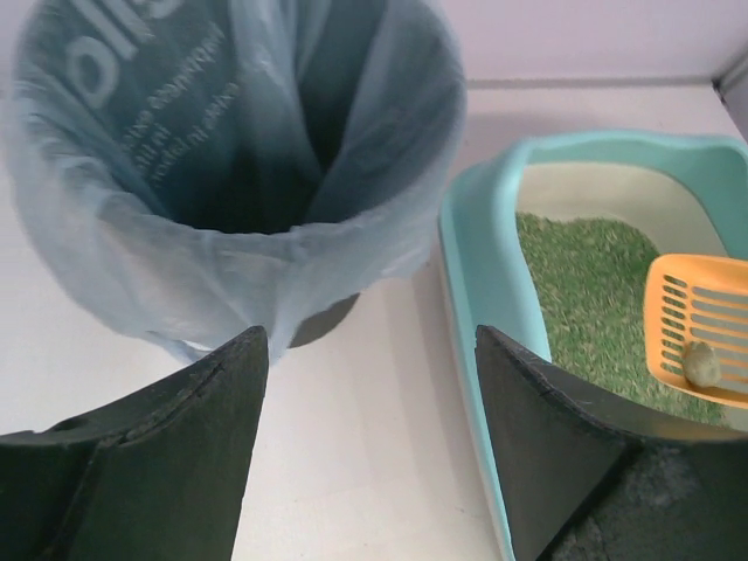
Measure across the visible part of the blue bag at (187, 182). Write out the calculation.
True size ≈ 21.9 cm
Endpoints: (11, 182), (443, 182)
Size in pixels = 443 - 11 = 432 px
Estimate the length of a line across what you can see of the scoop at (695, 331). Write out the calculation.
True size ≈ 10.2 cm
Endpoints: (695, 254), (695, 395)
Size in pixels = 395 - 254 = 141 px
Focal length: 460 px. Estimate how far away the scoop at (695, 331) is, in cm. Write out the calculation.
Depth = focal length · true size / size in pixels = 460 · 10.2 / 141 = 33.3 cm
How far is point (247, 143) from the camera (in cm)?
38.7
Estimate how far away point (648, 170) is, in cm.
49.2
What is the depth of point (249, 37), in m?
0.322
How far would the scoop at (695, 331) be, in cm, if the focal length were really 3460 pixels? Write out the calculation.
Depth = focal length · true size / size in pixels = 3460 · 10.2 / 141 = 250.3 cm
